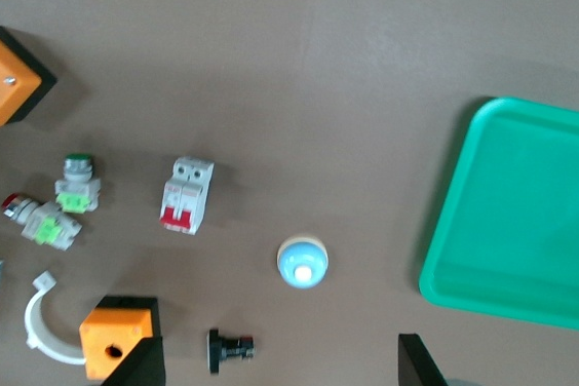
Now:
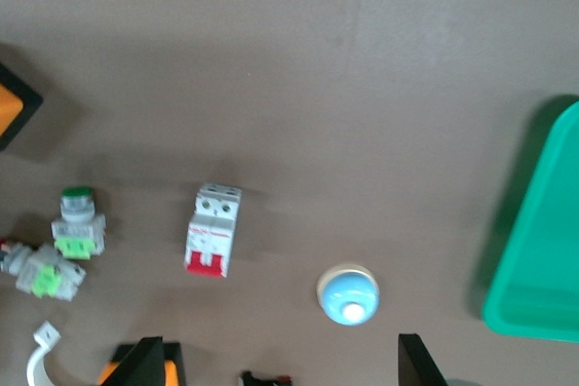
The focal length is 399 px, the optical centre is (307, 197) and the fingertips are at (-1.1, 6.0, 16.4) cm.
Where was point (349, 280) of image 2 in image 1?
[303, 249]
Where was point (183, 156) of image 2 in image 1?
[166, 132]
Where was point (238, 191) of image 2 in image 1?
[211, 163]
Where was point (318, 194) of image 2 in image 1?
[278, 172]
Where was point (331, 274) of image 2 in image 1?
[288, 242]
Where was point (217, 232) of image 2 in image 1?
[187, 192]
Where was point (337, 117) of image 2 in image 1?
[294, 107]
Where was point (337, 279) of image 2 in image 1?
[293, 247]
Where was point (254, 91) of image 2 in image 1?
[226, 82]
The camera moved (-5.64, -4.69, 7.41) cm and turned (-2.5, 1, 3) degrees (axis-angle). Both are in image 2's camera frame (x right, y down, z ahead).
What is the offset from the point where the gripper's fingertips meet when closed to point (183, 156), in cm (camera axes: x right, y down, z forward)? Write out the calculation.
In image 1: (166, 132)
Lens distortion: small
With the camera's turn undone = (166, 132) rotated by (2.5, -1, -3) degrees = (153, 121)
Shift in y = 121 - 156 = -35 px
Pixels from centre = 121 - 197 = -76 px
Depth = (focal length * move down - pixels from centre * move ahead) / shift = (399 * (-4.69) - (-76) * 7.41) / (-35) = (-1871.31 - (-563.16)) / (-35) = -1308.15 / (-35) = 37.4 cm
Right of the camera = (x - centre x) * depth / focal length = (183 - 307) * 37.4 / 399 = -11.6 cm
Down from the camera = (y - centre y) * depth / focal length = (156 - 197) * 37.4 / 399 = -3.8 cm
Offset = (right, down, depth) - fingertips = (-11.6, -3.8, 37.4) - (-1.1, 6.0, 16.4) = (-10.5, -9.8, 21.0) cm
Is that point where the fingertips would close? no
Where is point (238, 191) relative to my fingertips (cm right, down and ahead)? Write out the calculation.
In image 1: (211, 163)
Lens distortion: small
With the camera's turn undone = (211, 163) rotated by (2.5, -1, -3) degrees = (201, 151)
Shift in y = 151 - 191 = -40 px
Pixels from centre = 151 - 197 = -46 px
Depth = (focal length * move down - pixels from centre * move ahead) / shift = (399 * (-4.69) - (-46) * 7.41) / (-40) = (-1871.31 - (-340.86)) / (-40) = -1530.45 / (-40) = 38.3 cm
Right of the camera = (x - centre x) * depth / focal length = (238 - 307) * 38.3 / 399 = -6.6 cm
Down from the camera = (y - centre y) * depth / focal length = (191 - 197) * 38.3 / 399 = -0.6 cm
Offset = (right, down, depth) - fingertips = (-6.6, -0.6, 38.3) - (-1.1, 6.0, 16.4) = (-5.5, -6.6, 21.9) cm
Is that point where the fingertips would close? no
